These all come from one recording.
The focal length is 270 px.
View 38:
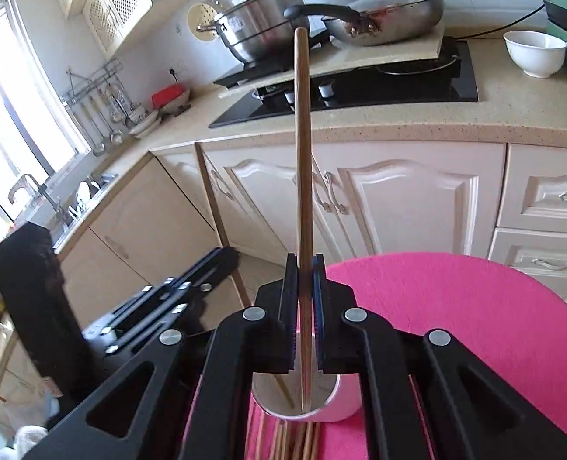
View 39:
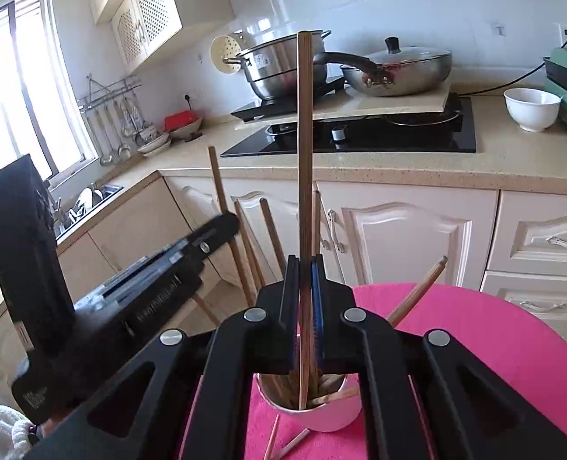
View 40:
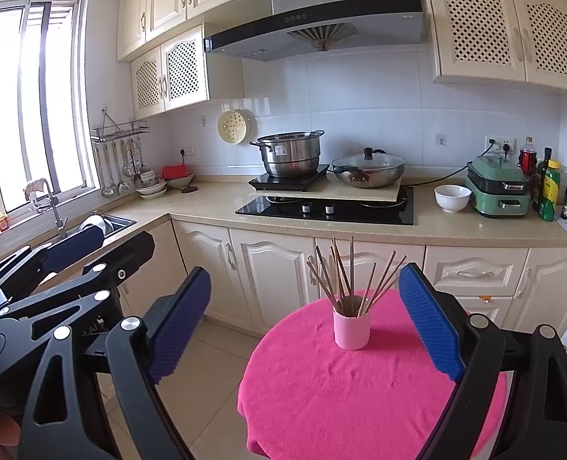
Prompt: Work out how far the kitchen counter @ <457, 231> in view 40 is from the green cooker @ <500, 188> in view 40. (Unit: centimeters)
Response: 24.2 cm

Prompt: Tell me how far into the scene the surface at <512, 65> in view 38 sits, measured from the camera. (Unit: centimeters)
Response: 34.9 cm

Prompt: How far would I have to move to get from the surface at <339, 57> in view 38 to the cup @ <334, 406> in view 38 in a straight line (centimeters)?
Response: 64.5 cm

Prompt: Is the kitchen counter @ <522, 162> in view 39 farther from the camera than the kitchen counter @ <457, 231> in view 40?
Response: no

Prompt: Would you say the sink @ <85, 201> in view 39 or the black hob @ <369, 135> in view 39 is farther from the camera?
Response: the sink

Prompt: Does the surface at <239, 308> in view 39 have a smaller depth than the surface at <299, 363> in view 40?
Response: no

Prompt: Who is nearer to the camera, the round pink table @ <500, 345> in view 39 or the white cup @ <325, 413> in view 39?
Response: the white cup

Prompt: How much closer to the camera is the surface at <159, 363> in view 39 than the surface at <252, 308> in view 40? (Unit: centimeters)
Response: 131.7 cm

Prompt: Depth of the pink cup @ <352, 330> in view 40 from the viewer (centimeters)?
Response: 52.9 cm

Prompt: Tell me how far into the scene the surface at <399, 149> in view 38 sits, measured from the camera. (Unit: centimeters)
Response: 43.7 cm

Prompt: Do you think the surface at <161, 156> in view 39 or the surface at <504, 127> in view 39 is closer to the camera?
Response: the surface at <504, 127> in view 39

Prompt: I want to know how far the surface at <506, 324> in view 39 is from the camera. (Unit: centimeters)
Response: 23.9 cm

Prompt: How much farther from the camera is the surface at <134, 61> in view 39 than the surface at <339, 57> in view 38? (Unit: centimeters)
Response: 63.0 cm

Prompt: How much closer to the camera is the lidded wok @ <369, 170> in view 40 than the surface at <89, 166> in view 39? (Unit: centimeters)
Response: 30.9 cm

